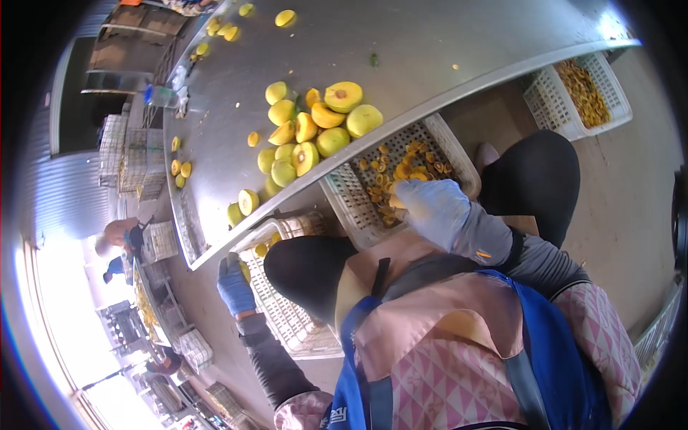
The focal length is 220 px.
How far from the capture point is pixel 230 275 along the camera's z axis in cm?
37.9

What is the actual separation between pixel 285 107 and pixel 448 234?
42.2 centimetres

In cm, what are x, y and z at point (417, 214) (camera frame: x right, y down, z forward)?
(8.6, -0.8, 29.1)

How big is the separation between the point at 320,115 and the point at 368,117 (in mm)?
89

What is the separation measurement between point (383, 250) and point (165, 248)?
2208mm

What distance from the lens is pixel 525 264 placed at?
22.6 cm

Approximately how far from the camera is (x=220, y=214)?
1.990 ft

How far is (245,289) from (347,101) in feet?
1.34

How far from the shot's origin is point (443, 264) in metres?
0.40

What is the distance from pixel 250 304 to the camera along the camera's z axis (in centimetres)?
38.4

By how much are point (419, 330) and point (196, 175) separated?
2.789 feet

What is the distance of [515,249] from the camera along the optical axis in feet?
0.78

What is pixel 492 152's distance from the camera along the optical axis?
23.10 inches

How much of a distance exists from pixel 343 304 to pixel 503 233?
319 mm

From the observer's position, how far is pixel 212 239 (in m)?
0.64

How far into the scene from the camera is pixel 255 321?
0.38m

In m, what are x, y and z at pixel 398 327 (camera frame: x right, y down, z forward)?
(0.049, 0.118, 0.221)

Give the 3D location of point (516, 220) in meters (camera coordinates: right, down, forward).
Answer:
(0.253, -0.001, 0.276)
